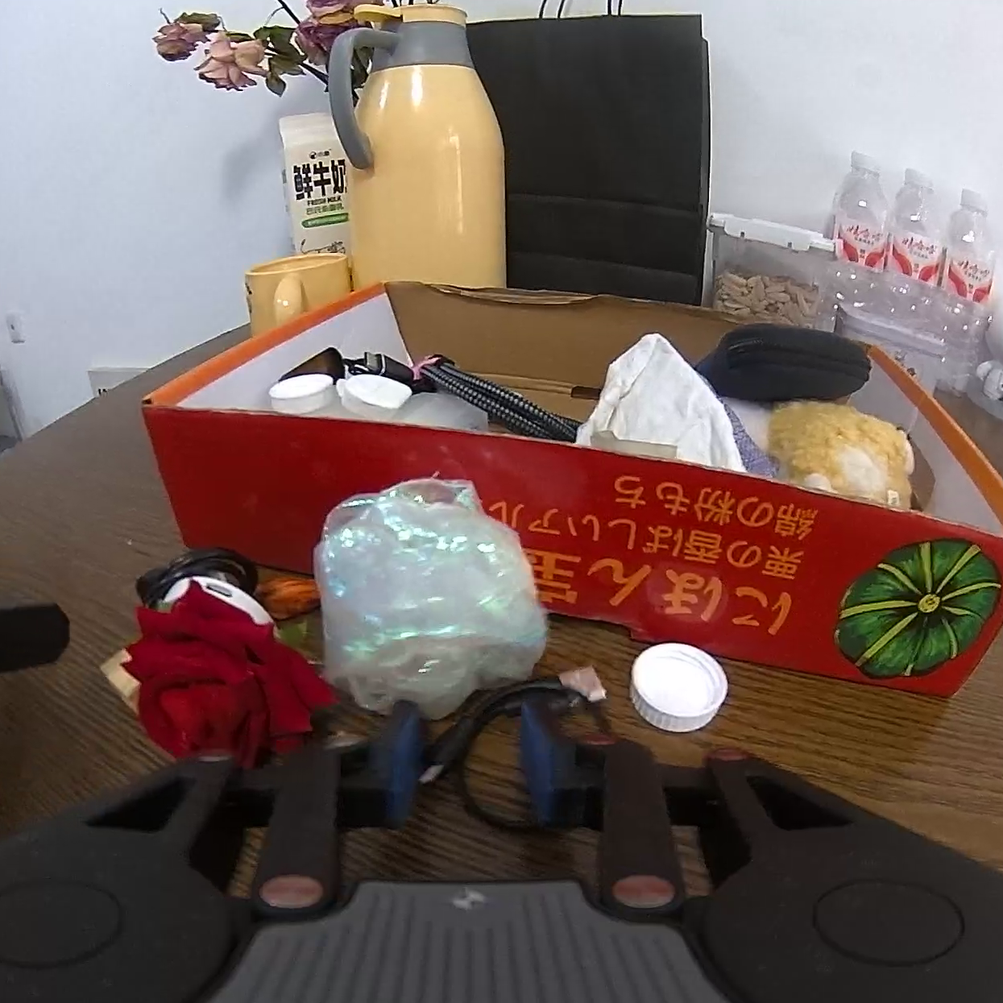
1. Which side of the red fabric rose at (217, 677), right or left in the camera view, faces away from the white bottle cap at (677, 681)?
Left.
2. Hit the red box at (735, 565) sideways toward the nearest side edge of the frame. Which way is that, right or left?
Right.
3. In a left-right mirrored copy of this photo, which side shows the white bottle cap at (677, 681), left or right?
Left.
